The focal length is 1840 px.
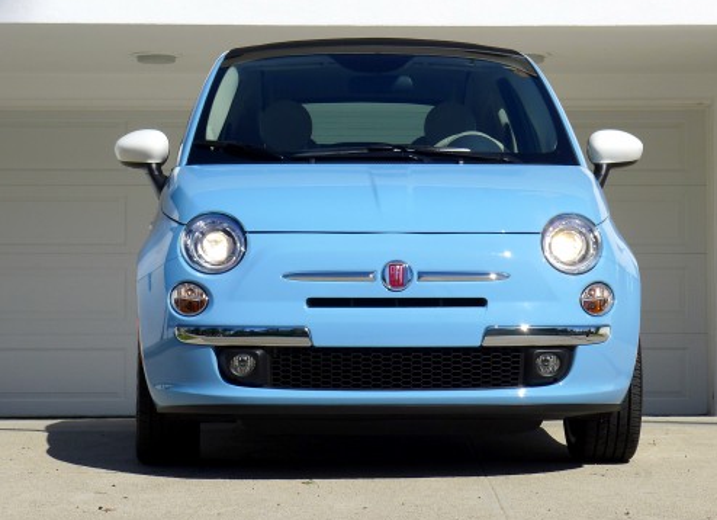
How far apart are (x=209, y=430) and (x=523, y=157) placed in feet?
6.44

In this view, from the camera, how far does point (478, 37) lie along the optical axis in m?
10.5

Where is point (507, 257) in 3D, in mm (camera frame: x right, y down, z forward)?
(477, -7, 5887)

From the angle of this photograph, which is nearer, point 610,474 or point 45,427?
point 610,474

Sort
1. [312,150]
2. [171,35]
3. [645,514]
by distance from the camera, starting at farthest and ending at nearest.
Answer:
[171,35], [312,150], [645,514]

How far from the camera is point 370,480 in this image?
19.7 feet

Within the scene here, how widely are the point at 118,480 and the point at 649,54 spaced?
20.1 feet

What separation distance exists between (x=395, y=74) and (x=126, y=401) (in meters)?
5.32

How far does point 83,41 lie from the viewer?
10.8 meters

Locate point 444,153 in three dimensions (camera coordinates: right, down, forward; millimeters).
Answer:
(307, -379, 6530)

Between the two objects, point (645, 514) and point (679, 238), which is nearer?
point (645, 514)

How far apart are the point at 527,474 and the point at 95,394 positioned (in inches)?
247

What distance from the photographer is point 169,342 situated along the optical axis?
19.6ft

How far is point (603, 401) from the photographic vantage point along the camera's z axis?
602 centimetres

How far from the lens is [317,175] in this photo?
6210 mm

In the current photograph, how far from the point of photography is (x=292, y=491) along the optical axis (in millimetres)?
5749

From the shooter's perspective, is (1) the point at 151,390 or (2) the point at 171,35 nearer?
(1) the point at 151,390

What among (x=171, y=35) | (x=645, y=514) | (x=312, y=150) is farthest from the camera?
(x=171, y=35)

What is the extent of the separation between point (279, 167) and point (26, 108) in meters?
6.20

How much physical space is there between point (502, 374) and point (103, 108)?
264 inches

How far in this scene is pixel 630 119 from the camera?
1216cm

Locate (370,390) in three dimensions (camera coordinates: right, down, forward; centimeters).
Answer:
(4, 42, 589)

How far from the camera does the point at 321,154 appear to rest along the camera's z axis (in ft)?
21.2
